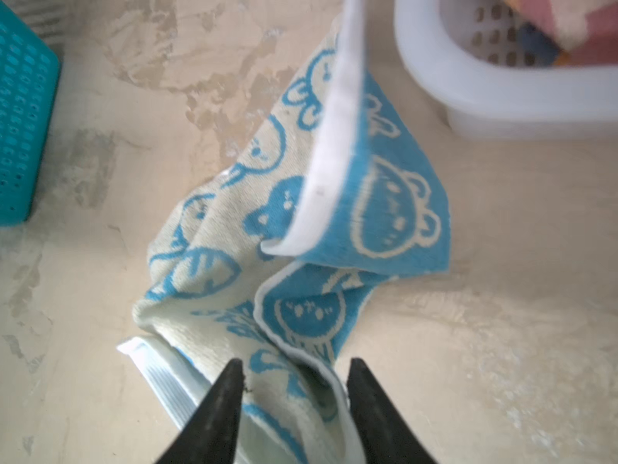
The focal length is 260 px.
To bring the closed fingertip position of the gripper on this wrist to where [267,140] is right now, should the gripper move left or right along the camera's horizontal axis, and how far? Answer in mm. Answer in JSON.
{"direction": "left", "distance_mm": 27}

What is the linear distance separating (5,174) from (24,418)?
0.777 ft

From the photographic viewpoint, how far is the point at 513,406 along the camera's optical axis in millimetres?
157

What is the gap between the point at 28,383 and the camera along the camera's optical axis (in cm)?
25.9

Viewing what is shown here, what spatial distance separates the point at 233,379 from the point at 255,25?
26.7 cm

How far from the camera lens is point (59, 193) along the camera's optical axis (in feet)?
0.909

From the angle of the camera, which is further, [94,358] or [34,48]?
[34,48]

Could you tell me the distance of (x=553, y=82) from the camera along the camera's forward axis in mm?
75

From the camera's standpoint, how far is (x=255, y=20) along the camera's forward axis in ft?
0.767

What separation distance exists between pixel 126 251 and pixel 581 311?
1.115ft

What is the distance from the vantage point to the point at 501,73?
0.259 feet

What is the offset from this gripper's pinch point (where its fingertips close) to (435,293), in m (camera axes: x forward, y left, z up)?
(0.078, -0.086, 0.013)

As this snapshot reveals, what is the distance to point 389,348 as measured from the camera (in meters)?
0.176

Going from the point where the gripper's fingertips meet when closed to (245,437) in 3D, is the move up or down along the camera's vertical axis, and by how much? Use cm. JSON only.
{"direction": "down", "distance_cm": 1.9}

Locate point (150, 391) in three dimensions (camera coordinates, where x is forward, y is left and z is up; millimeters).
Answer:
(220, 137, -129)

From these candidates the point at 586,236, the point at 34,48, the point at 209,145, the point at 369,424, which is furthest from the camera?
the point at 34,48

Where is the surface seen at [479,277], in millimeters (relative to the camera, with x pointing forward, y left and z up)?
(168, -105, -26)

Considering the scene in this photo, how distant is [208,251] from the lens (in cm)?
17.0

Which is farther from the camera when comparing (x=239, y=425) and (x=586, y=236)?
(x=586, y=236)

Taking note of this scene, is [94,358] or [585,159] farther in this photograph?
[94,358]

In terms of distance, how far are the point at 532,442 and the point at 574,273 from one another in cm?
9.2

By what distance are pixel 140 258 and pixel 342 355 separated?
198 mm

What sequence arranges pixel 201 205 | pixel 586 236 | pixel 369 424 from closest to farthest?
pixel 369 424, pixel 586 236, pixel 201 205

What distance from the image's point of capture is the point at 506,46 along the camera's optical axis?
0.167m

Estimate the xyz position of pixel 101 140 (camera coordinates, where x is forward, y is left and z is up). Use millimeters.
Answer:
(268, 224, 91)

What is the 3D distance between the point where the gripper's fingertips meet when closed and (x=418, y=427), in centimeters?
12.1

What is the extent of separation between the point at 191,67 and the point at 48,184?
8.35 inches
